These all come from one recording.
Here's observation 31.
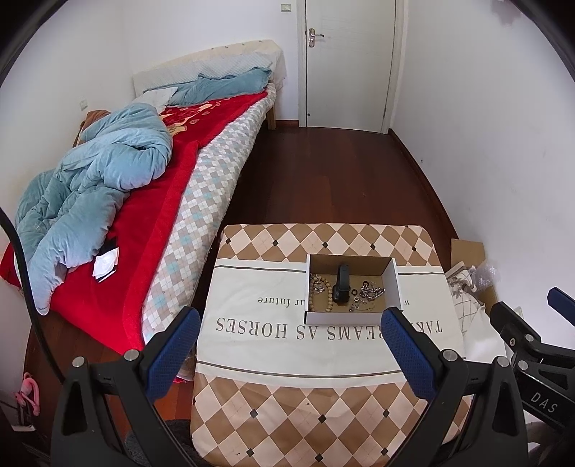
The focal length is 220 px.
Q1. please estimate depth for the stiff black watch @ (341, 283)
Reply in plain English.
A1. The depth of the stiff black watch @ (341, 283) is 41 cm.

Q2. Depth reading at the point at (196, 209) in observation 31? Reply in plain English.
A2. The depth at the point at (196, 209) in observation 31 is 61 cm.

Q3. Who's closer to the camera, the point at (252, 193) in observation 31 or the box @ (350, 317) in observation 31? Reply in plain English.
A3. Looking at the point at (252, 193) in observation 31 and the box @ (350, 317) in observation 31, the camera sits closer to the box @ (350, 317) in observation 31.

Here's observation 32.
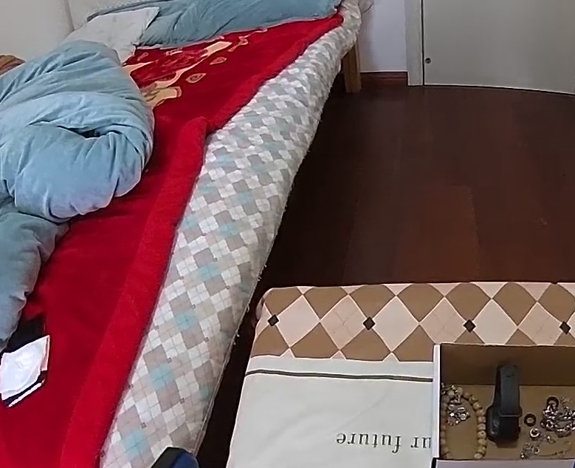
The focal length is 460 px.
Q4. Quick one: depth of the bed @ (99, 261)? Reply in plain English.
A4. The image puts the bed @ (99, 261) at a depth of 66 cm.

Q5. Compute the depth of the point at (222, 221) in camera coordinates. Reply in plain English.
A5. In this image, the depth of the point at (222, 221) is roughly 73 cm.

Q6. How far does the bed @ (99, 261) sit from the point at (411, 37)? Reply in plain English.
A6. The straight-line distance between the point at (411, 37) and the bed @ (99, 261) is 188 cm.

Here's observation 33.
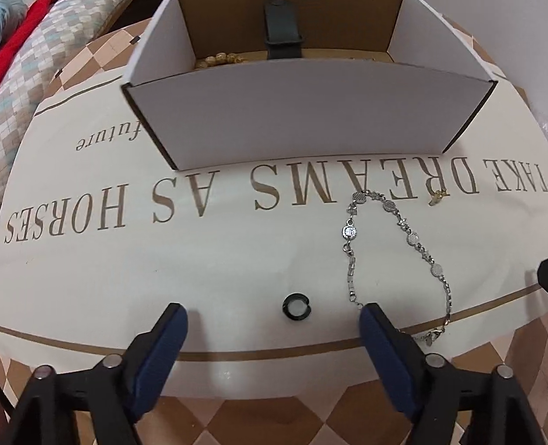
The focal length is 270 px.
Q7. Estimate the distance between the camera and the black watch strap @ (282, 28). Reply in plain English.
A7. The image puts the black watch strap @ (282, 28) at a depth of 13 cm.

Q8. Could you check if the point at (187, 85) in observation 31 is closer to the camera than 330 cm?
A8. Yes.

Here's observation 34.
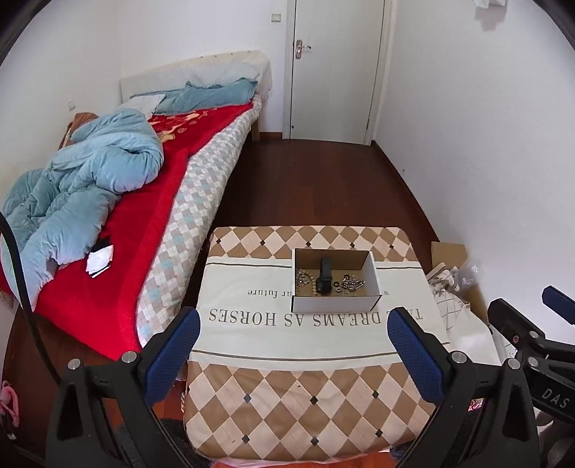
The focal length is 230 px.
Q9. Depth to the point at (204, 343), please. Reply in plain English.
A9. The distance between the lens and the point at (204, 343) is 40 cm.

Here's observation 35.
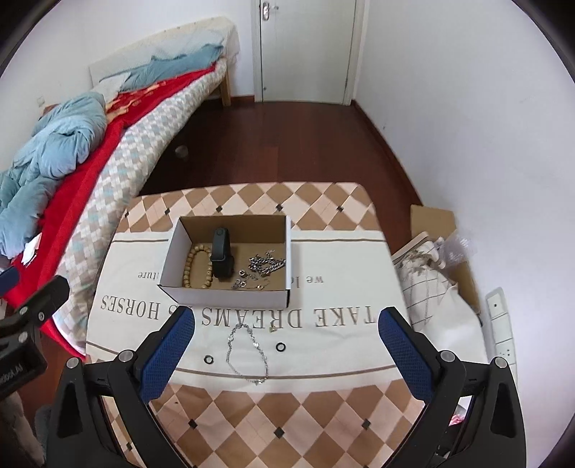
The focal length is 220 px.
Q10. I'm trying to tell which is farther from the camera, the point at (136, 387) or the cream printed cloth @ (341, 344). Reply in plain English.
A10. In this photo, of the point at (136, 387) and the cream printed cloth @ (341, 344), the more distant one is the cream printed cloth @ (341, 344).

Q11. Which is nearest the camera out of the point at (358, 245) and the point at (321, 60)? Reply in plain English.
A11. Between the point at (358, 245) and the point at (321, 60), the one that comes first in depth is the point at (358, 245).

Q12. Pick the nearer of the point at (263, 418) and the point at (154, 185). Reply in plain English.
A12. Of the point at (263, 418) and the point at (154, 185), the shallower in depth is the point at (263, 418).

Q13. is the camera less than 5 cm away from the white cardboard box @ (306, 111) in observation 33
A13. No.

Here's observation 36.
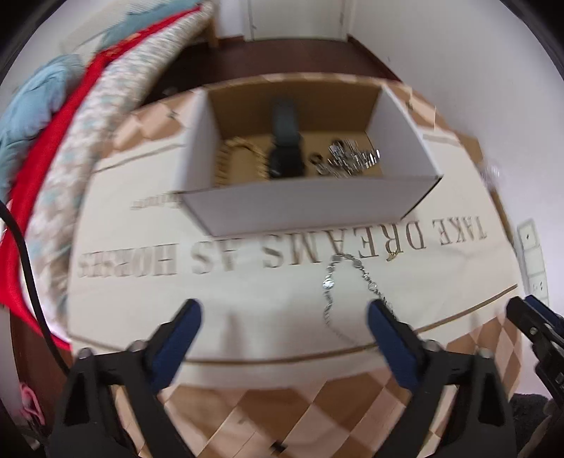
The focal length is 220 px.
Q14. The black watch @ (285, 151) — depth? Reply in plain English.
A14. Relative to the camera, the black watch @ (285, 151) sits at a depth of 17 cm.

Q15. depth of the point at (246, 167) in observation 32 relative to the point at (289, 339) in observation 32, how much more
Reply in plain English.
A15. Compared with the point at (289, 339) in observation 32, the point at (246, 167) in observation 32 is farther from the lens by 30 cm.

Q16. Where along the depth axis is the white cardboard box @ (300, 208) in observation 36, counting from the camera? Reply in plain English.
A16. The distance from the camera to the white cardboard box @ (300, 208) in observation 36 is 15 cm.

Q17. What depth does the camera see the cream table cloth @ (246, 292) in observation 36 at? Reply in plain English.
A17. The distance between the lens and the cream table cloth @ (246, 292) in observation 36 is 16 cm.

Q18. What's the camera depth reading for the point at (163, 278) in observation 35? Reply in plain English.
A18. The distance between the lens and the point at (163, 278) in observation 35 is 27 cm.

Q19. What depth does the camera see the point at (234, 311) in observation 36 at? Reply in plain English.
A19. The depth of the point at (234, 311) in observation 36 is 16 cm.

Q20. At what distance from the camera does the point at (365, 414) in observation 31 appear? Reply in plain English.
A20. Measured from the camera, the point at (365, 414) in observation 31 is 29 cm away.

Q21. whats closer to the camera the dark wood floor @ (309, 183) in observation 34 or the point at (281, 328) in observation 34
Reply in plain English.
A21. Between the dark wood floor @ (309, 183) in observation 34 and the point at (281, 328) in observation 34, the one more in the foreground is the point at (281, 328) in observation 34.

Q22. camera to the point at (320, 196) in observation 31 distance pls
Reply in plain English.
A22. From the look of it, the point at (320, 196) in observation 31 is 133 cm from the camera.

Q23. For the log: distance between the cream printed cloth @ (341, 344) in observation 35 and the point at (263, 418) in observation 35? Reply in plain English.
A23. Measured point to point, the cream printed cloth @ (341, 344) in observation 35 and the point at (263, 418) in observation 35 are 15 cm apart.

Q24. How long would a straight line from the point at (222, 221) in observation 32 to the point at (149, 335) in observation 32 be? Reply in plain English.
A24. The vector from the point at (222, 221) in observation 32 to the point at (149, 335) in observation 32 has a length of 24 cm.

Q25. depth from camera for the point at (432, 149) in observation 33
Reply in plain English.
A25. Measured from the camera, the point at (432, 149) in observation 33 is 15 cm away.

